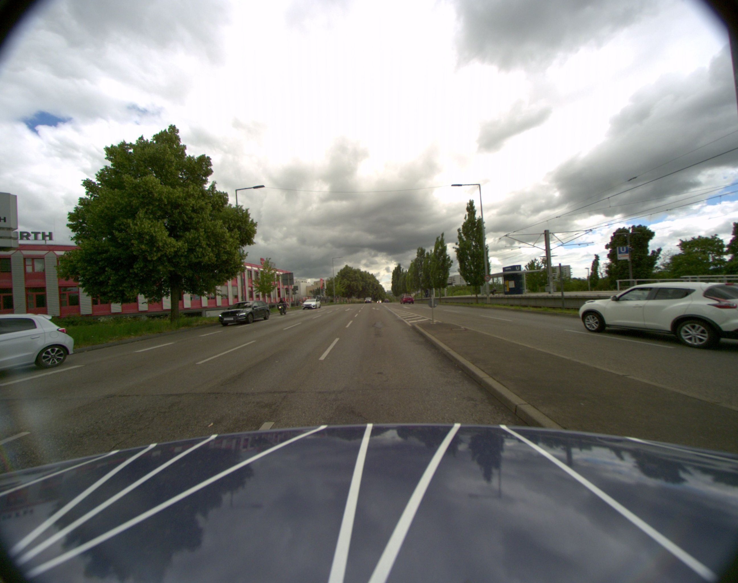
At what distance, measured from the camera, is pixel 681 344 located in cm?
684

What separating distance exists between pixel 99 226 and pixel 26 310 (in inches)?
856

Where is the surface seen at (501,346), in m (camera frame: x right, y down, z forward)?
(3.58, 1.41, 7.07)

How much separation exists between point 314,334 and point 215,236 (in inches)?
359

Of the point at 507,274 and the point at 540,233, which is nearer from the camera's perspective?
the point at 540,233

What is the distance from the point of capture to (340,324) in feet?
47.1

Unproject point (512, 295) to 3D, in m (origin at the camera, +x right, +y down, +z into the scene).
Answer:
(15.86, 0.10, 28.96)

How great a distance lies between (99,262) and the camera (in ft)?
41.7

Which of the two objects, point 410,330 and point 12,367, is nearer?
point 12,367

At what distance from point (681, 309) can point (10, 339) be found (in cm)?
1564

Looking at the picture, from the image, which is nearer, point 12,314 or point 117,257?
point 117,257

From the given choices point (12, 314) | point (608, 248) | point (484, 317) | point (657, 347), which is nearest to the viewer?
point (657, 347)

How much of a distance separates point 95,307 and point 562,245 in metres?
47.9

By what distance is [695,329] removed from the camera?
5.98 meters

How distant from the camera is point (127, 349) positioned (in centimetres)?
961

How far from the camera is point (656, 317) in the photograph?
6.75m

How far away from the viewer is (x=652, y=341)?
749 centimetres

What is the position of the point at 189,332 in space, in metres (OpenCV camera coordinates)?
(-10.10, 2.10, 14.44)

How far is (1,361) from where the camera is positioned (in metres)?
5.79

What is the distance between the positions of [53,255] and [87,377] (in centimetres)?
3156

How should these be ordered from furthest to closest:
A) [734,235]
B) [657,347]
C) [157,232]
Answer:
[734,235]
[157,232]
[657,347]

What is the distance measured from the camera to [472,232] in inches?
1015

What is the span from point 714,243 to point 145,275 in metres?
91.4
